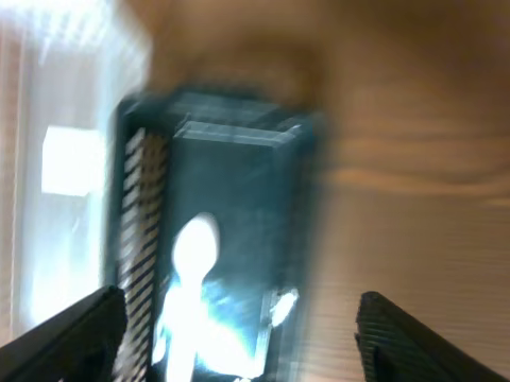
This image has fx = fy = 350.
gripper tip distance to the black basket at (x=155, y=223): 20.4 cm
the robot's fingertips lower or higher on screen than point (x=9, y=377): higher
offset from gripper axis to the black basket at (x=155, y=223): left by 7.0 cm; down by 7.4 cm
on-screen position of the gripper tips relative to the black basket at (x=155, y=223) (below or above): below
